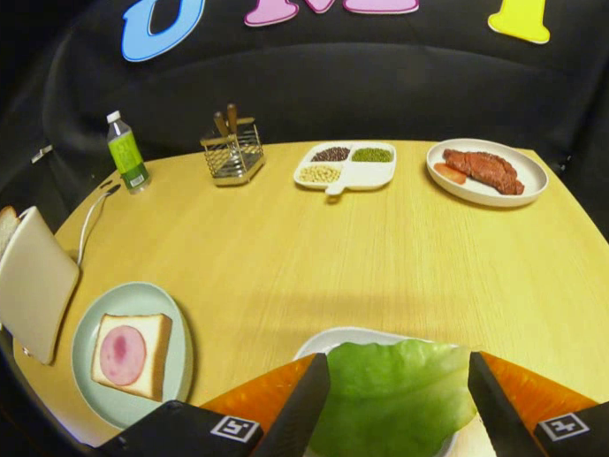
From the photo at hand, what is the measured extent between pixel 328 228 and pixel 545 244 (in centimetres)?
27.9

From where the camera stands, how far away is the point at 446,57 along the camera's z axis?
46.6 centimetres

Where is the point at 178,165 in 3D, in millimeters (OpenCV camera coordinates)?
(-338, -179, 683)

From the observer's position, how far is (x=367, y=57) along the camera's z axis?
0.511m

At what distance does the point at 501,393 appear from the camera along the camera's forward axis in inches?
2.99

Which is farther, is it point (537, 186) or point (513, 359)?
point (537, 186)

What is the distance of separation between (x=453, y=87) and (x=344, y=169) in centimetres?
35.7

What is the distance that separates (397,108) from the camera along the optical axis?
578 mm

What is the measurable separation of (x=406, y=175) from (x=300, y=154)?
0.233m

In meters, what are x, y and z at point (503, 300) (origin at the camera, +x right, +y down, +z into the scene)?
(0.188, 0.082, 0.224)

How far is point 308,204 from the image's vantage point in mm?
421

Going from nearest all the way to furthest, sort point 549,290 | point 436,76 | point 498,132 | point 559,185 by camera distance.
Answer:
point 549,290 < point 559,185 < point 436,76 < point 498,132

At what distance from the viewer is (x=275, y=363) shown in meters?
0.238

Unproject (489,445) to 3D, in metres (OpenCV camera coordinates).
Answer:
(0.116, 0.190, 0.122)

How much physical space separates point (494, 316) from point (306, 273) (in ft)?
0.663

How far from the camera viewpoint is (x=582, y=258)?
8.90 inches

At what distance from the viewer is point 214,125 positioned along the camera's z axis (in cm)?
69.0

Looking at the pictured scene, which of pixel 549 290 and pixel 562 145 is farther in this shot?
pixel 562 145

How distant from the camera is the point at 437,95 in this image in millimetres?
533

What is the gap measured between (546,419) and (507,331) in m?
0.184

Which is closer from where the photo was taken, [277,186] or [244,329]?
[244,329]

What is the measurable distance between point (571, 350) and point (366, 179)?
369 mm

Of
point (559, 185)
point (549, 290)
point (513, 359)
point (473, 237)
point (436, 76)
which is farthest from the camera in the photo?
point (436, 76)
